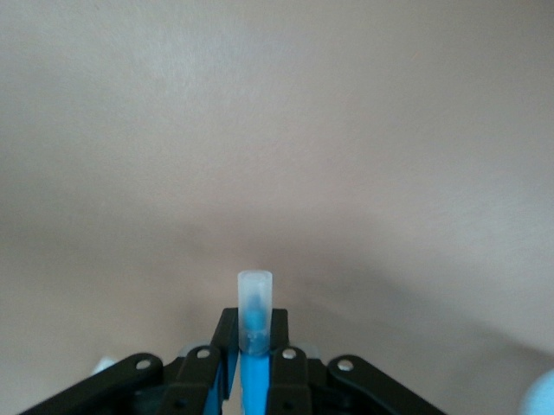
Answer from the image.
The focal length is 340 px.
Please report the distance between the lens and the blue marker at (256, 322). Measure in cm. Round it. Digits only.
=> 15
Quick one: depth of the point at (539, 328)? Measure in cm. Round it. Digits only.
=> 23
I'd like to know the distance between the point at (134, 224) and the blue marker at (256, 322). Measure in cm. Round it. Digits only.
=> 12
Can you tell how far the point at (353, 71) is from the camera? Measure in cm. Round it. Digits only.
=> 21
